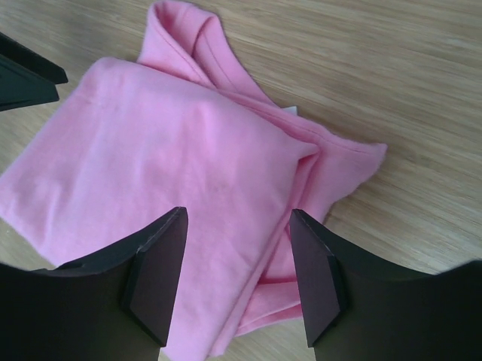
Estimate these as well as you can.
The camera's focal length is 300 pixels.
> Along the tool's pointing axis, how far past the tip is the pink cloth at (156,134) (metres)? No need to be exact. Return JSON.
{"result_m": 0.07}
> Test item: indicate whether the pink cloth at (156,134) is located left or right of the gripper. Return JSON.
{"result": "left"}
